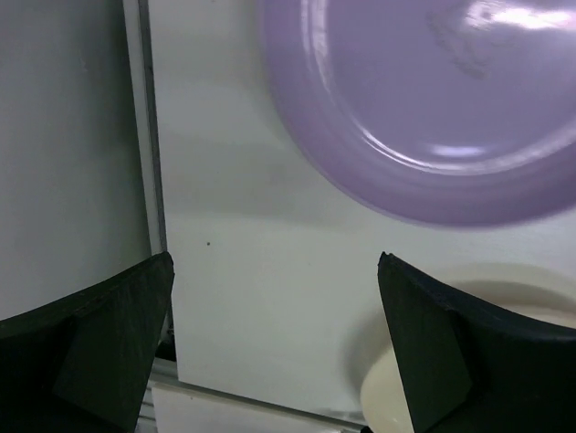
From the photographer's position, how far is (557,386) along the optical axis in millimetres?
54

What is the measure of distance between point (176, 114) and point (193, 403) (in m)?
0.290

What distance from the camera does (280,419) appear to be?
0.348 metres

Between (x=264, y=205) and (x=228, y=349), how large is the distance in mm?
157

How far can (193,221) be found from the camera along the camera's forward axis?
0.813 feet

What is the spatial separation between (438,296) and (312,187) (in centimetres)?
13.1

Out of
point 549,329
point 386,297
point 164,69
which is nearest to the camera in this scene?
point 549,329

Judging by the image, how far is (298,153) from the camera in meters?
0.206

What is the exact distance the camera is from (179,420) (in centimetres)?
38.1

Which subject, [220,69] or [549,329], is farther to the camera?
[220,69]

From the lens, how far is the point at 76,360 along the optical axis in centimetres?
8.3

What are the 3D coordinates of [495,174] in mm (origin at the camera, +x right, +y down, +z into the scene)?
(113, -23, 193)

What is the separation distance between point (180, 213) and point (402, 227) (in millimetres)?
147

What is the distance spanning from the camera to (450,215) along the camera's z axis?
0.686 feet

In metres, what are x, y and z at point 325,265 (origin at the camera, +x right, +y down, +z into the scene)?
(0.026, 0.034, 0.247)

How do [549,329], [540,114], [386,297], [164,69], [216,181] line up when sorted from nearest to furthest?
[549,329], [386,297], [540,114], [164,69], [216,181]

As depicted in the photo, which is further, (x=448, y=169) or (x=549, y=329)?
(x=448, y=169)

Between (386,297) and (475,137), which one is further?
(475,137)

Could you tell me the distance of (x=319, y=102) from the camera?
0.619ft

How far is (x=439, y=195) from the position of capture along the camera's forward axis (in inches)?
8.05

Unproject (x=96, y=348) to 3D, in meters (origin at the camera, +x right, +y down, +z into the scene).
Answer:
(-0.050, 0.034, 0.092)

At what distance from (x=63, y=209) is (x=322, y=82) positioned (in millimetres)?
205

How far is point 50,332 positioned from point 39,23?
0.691 ft
